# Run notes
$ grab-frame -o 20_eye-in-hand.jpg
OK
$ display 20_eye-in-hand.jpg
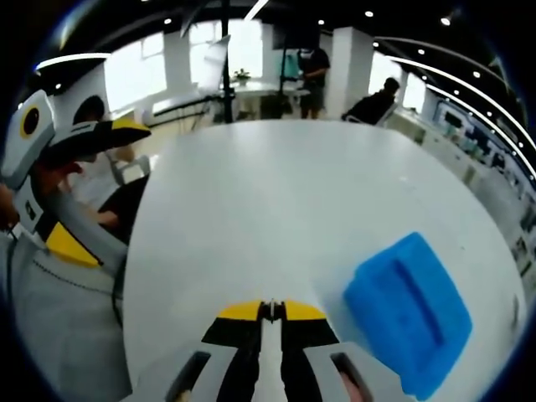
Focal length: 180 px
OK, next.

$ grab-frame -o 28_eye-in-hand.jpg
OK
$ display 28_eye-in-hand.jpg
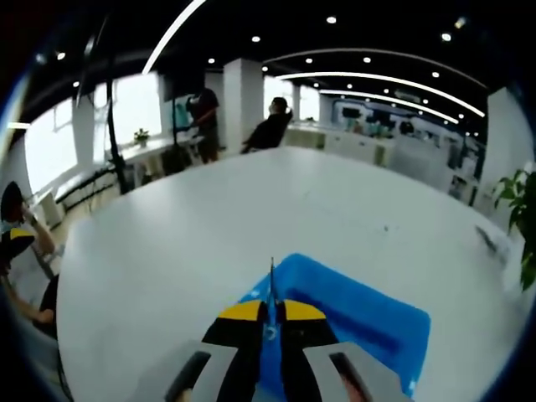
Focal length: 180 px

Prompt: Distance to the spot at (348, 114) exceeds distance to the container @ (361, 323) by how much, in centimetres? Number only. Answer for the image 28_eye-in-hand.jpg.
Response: 399.2

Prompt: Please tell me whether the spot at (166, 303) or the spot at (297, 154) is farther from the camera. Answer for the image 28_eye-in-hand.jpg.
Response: spot at (297, 154)

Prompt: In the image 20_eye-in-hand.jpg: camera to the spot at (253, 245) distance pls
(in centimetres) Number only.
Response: 22.3

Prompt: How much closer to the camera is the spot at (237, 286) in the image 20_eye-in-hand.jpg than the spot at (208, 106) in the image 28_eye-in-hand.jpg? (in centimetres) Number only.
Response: 181.8

